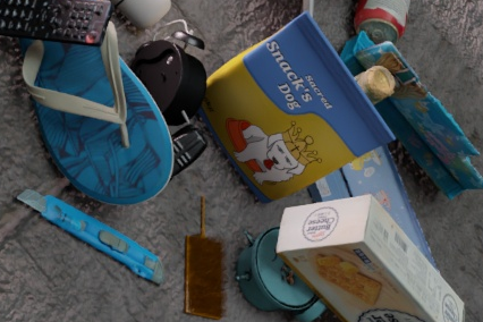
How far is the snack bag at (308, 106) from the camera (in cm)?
109.7
